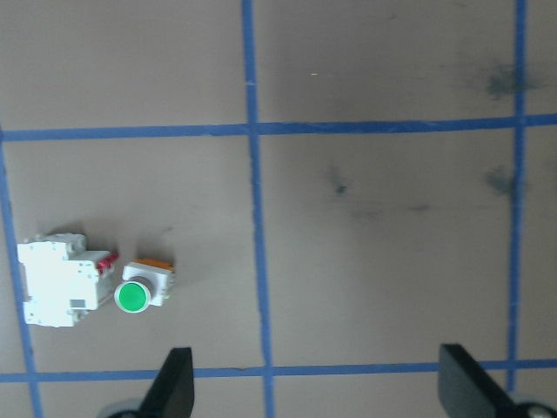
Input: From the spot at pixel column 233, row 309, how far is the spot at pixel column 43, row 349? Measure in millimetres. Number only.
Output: 196
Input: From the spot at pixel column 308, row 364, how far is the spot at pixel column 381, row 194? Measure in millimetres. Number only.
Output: 183
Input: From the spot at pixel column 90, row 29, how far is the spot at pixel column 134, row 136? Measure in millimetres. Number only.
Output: 101
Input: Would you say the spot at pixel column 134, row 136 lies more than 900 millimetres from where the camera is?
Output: No.
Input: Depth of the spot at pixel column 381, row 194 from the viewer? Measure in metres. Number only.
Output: 0.376
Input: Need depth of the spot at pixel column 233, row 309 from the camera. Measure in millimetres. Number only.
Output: 393
